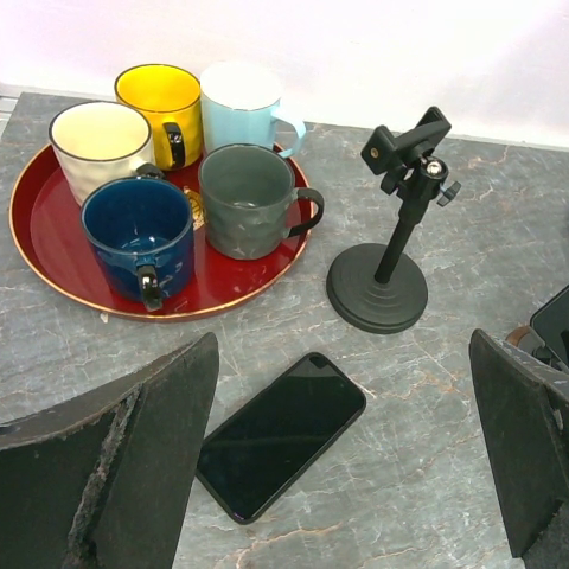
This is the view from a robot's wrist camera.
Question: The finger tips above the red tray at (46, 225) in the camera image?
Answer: No

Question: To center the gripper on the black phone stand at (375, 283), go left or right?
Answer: Right

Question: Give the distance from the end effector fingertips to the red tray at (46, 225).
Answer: 44.8cm

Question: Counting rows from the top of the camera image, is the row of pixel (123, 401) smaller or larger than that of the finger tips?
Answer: Larger

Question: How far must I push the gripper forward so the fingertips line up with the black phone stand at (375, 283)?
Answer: 23.5cm

